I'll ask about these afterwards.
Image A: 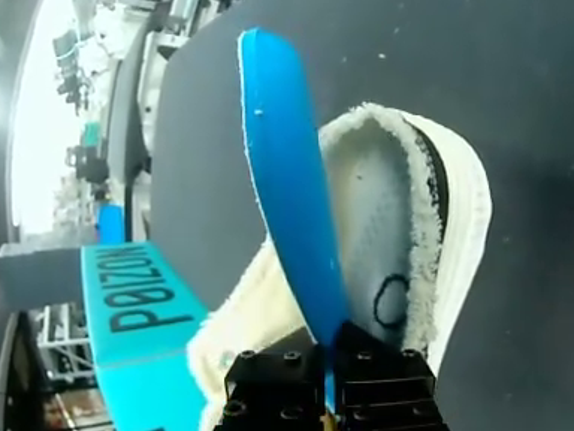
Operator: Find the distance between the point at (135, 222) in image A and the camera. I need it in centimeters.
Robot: Depth: 122.1 cm.
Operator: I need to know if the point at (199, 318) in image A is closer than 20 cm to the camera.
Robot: No
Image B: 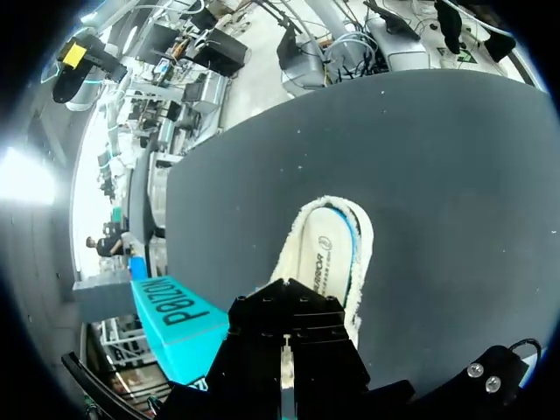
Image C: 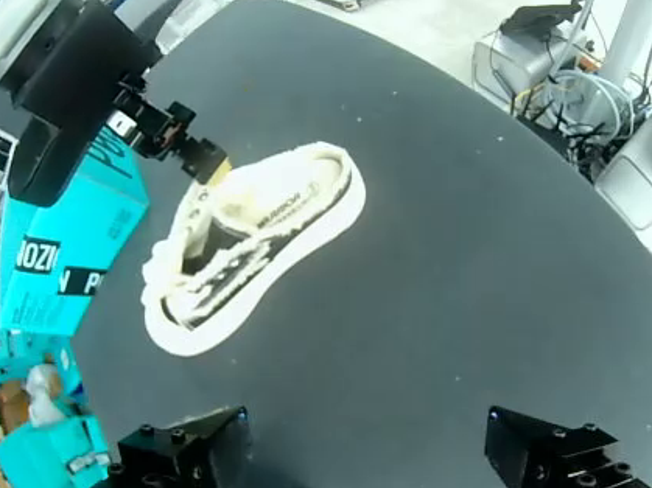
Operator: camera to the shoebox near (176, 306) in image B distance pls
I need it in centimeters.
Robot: Roughly 32.7 cm from the viewpoint.
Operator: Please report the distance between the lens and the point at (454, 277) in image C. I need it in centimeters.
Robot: 25.6 cm.
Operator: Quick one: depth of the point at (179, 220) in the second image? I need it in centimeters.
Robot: That's 47.3 cm.
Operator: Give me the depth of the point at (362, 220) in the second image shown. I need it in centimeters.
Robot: That's 16.3 cm.
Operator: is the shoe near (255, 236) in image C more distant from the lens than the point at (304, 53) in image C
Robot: No
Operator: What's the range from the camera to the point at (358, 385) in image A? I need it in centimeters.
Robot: Depth: 7.4 cm.
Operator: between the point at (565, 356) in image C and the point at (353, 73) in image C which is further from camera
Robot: Probably the point at (353, 73) in image C.
